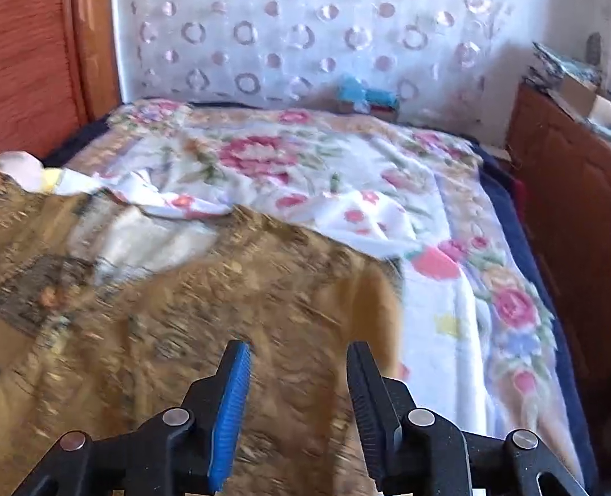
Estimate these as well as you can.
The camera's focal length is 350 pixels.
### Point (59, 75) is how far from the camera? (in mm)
roughly 927 millimeters

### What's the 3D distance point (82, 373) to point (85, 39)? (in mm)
roughly 1364 millimeters

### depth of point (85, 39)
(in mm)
roughly 968 millimeters

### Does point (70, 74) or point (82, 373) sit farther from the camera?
point (70, 74)

